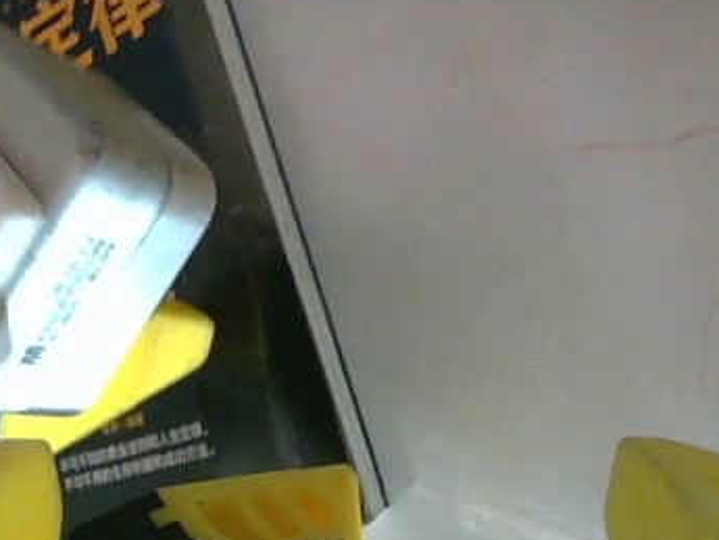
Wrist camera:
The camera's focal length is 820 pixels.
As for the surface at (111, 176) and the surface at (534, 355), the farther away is the surface at (534, 355).
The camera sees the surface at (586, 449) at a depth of 21 cm.
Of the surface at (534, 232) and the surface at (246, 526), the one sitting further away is the surface at (534, 232).
